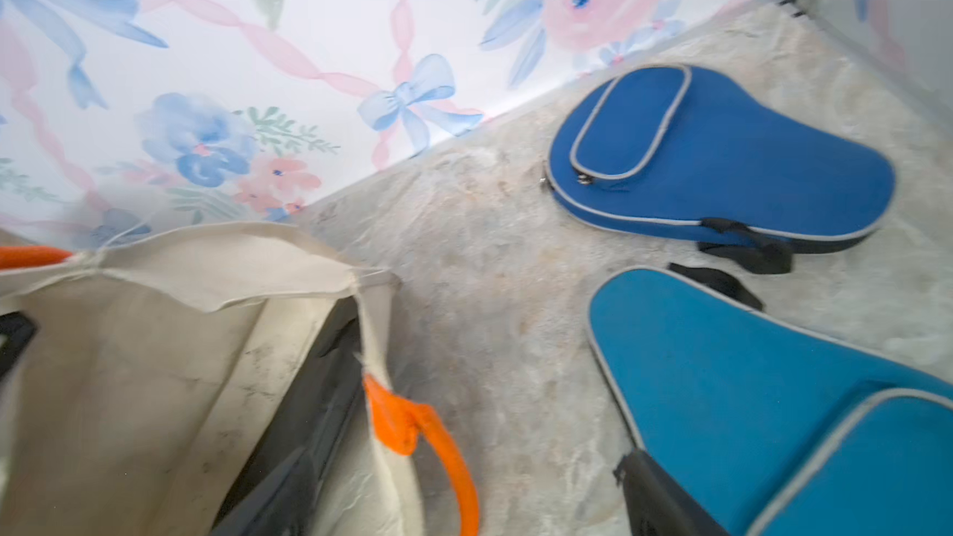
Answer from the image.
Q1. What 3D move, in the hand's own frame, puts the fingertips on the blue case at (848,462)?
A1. Right by 25.0 cm, down by 13.8 cm, forward by 10.5 cm

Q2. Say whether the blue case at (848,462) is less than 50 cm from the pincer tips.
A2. Yep

